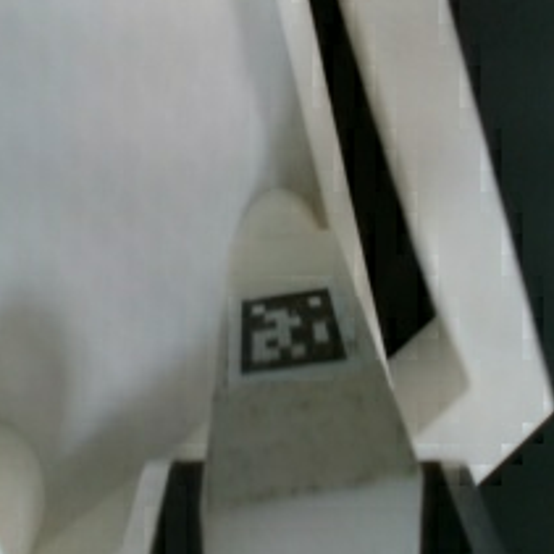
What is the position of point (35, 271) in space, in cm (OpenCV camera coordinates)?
(-7.5, -0.1, 12.9)

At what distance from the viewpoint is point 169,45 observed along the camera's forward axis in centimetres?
11.7

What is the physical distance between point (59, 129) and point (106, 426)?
0.057 m

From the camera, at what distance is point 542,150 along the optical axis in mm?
140

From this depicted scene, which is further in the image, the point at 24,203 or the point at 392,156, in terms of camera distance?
the point at 24,203

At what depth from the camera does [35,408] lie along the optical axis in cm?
13.8

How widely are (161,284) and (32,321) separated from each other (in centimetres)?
4.2

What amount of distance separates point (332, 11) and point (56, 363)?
10.6cm

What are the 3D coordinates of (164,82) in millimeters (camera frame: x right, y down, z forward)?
(-32, -31, 118)

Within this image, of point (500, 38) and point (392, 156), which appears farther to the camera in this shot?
point (500, 38)

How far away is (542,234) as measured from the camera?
14.6 cm

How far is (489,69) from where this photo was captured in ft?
0.440

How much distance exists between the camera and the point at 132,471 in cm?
14.3

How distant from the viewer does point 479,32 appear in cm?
13.2

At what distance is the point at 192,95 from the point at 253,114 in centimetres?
1.7

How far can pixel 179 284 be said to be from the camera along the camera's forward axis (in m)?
0.130

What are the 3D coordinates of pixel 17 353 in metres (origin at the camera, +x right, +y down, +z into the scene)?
(-0.084, 0.014, 0.134)

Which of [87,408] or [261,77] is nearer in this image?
[261,77]

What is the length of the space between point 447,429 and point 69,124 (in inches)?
5.12

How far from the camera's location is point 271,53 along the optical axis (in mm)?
118
